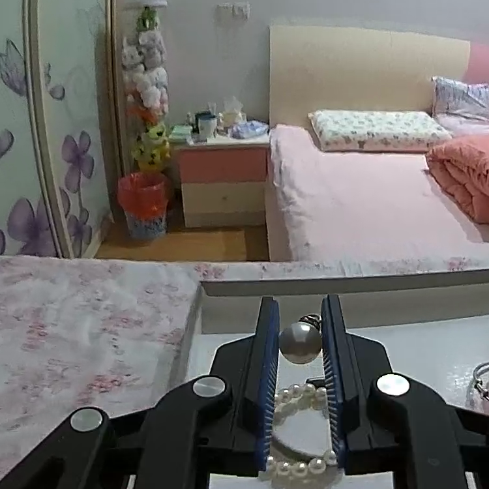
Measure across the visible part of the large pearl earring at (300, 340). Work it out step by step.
Physical size ≈ 1.4 cm
Endpoints: (296, 321), (307, 363)
Apparent size = √((307 - 296)² + (363 - 321)²) = 43 px
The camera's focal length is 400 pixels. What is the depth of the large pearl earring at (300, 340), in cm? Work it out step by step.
Depth = focal length × physical size / apparent size = 400 × 1.4 / 43 = 13.0 cm
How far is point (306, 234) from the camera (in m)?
1.118
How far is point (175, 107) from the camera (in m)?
2.102
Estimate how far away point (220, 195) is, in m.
1.985
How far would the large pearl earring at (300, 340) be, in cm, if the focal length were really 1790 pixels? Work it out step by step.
Depth = focal length × physical size / apparent size = 1790 × 1.4 / 43 = 58.3 cm
